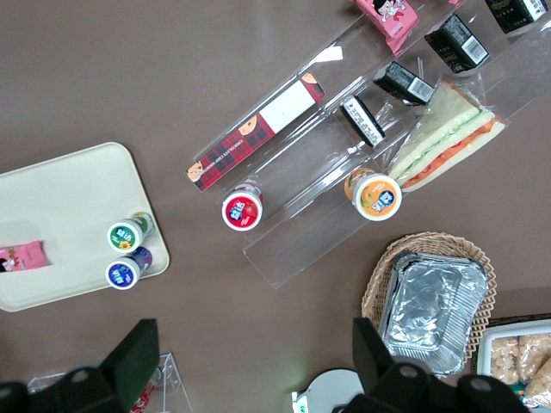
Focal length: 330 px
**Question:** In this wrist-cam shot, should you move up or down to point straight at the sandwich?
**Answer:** Up.

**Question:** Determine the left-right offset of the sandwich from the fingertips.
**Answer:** 0.203 m to the right.

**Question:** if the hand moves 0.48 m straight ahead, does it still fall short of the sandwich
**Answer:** No.

